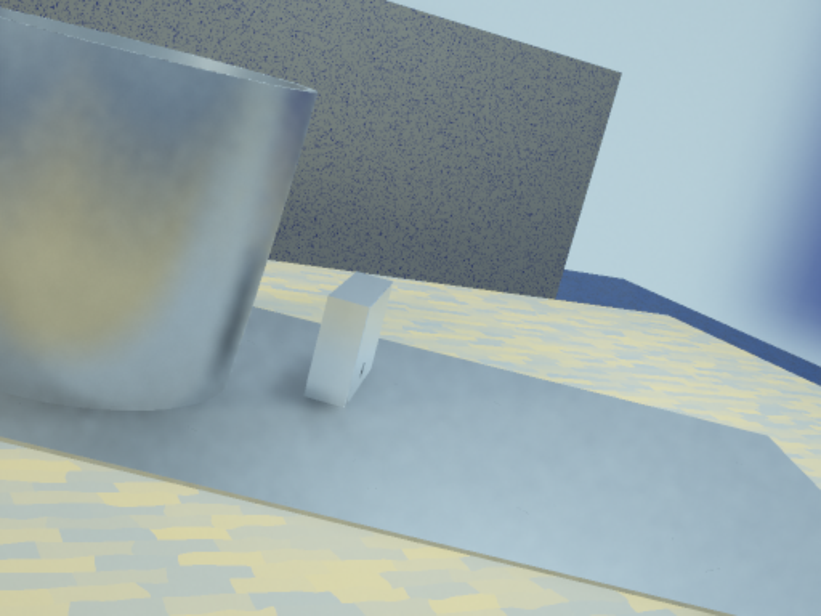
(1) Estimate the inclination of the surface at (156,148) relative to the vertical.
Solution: About 4 deg.
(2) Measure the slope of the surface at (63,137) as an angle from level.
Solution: About 86 deg.
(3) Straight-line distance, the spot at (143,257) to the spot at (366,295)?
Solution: About 5.9 in.
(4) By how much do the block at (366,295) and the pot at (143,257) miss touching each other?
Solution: About 1.4 in.
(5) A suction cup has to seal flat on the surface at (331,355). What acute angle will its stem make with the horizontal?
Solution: About 0 deg.
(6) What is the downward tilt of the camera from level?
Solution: About 13 deg.
